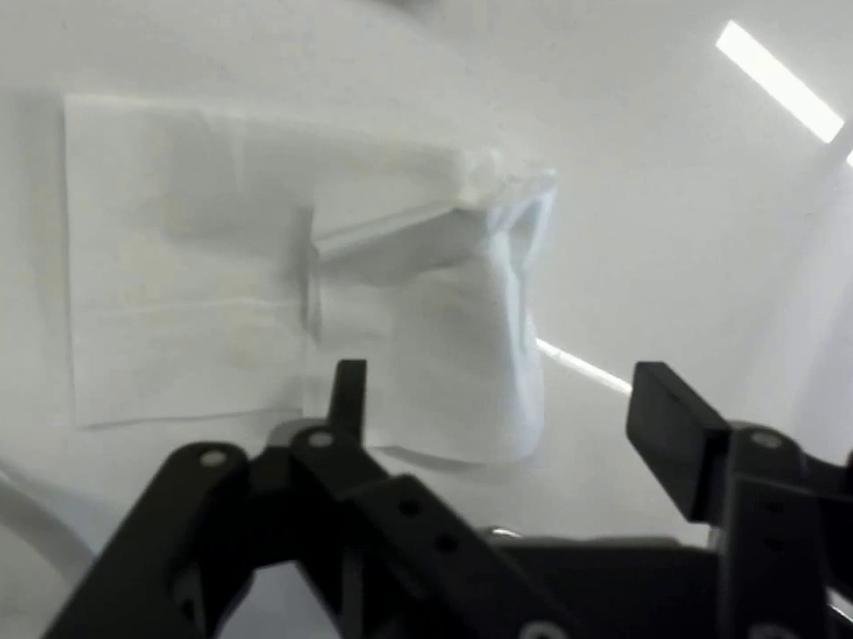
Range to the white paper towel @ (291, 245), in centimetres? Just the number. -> 17.2
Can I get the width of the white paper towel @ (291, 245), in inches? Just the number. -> 3.1
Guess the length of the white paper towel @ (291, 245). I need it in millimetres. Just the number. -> 124
